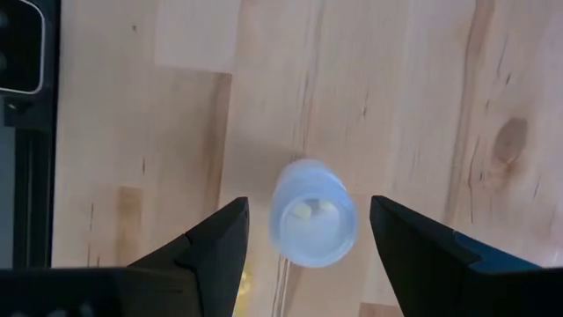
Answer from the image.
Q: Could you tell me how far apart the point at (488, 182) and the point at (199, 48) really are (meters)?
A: 0.174 m
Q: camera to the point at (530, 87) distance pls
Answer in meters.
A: 0.151 m
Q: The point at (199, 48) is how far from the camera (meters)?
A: 0.151 m
